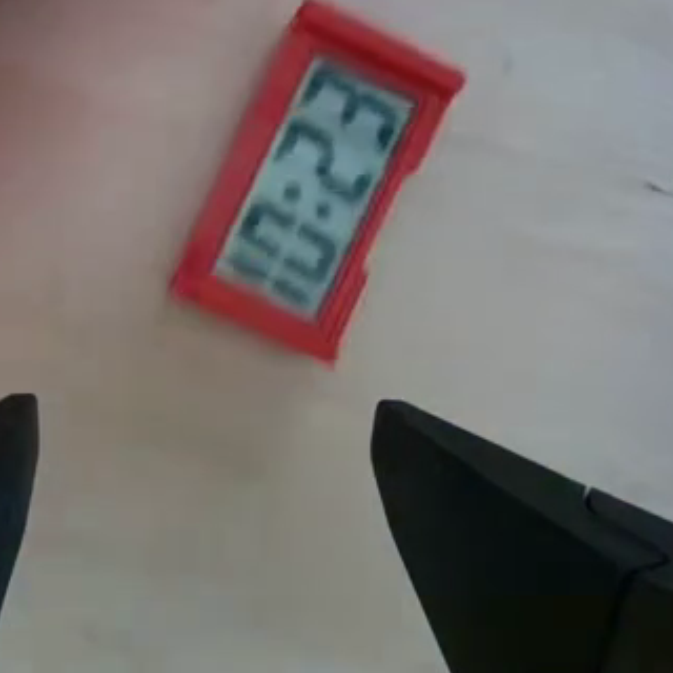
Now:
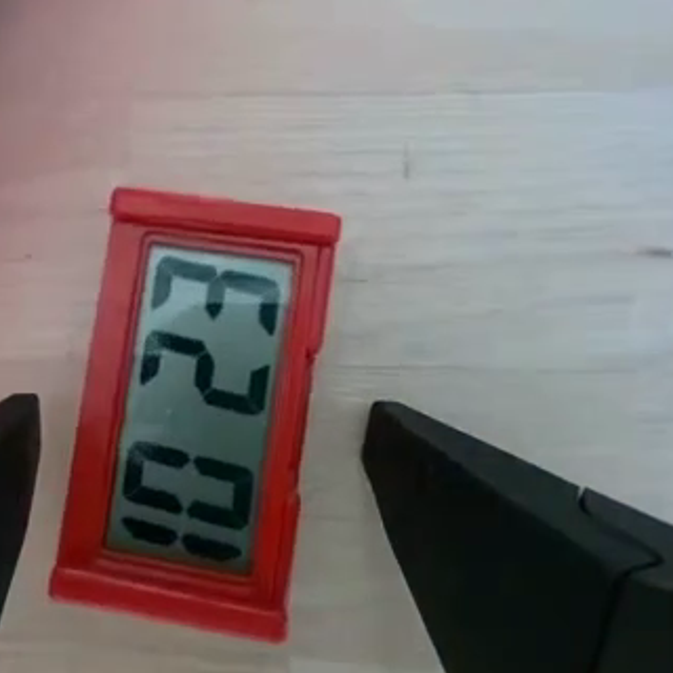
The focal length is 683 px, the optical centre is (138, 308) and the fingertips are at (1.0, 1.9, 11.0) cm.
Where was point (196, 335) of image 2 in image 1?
[327, 134]
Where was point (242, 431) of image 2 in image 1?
[339, 215]
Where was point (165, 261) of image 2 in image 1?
[322, 69]
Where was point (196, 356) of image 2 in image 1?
[323, 150]
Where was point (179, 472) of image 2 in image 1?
[284, 231]
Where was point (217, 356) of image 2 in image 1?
[338, 155]
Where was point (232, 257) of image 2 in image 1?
[373, 84]
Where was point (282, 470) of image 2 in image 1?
[364, 245]
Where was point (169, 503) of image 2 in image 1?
[271, 250]
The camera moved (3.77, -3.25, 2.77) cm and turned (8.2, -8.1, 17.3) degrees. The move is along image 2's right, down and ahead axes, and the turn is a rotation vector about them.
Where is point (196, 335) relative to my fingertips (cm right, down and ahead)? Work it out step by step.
In image 1: (327, 134)
Lens distortion: small
Corrected for the turn = (327, 134) rotated by (-8.2, 8.1, -17.3) degrees = (379, 165)
Shift in x = 379 − 196 = 183 px
Pixels from centre = 379 − 138 = 241 px
Depth = (focal length × move right − pixels from centre × move ahead) / shift = (683 × 3.77 − 241 × 2.77) / 183 = (2574.91 − 667.57) / 183 = 1907.34 / 183 = 10.4 cm
Right of the camera = (x − centre x) × depth / focal length = (196 − 138) × 10.4 / 683 = 0.9 cm
Down from the camera = (y − centre y) × depth / focal length = (335 − 308) × 10.4 / 683 = 0.4 cm
From the fingertips = (right, down, depth) − fingertips = (0.9, 0.4, 10.4) − (1.0, 1.9, 11.0) = (-0.1, -1.5, -0.6) cm
Between the fingers? maybe
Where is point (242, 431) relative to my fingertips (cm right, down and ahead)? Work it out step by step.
In image 1: (339, 215)
Lens distortion: small
Corrected for the turn = (339, 215) rotated by (-8.2, 8.1, -17.3) degrees = (420, 238)
Shift in y = 238 − 431 = -193 px
Pixels from centre = 238 − 308 = -70 px
Depth = (focal length × move down − pixels from centre × move ahead) / shift = (683 × (-3.25) − (-70) × 2.77) / (-193) = (-2219.75 − (-193.9)) / (-193) = -2025.85 / (-193) = 10.5 cm
Right of the camera = (x − centre x) × depth / focal length = (242 − 138) × 10.5 / 683 = 1.6 cm
Down from the camera = (y − centre y) × depth / focal length = (431 − 308) × 10.5 / 683 = 1.9 cm
From the fingertips = (right, down, depth) − fingertips = (1.6, 1.9, 10.5) − (1.0, 1.9, 11.0) = (0.6, 0.0, -0.5) cm
Between the fingers? yes
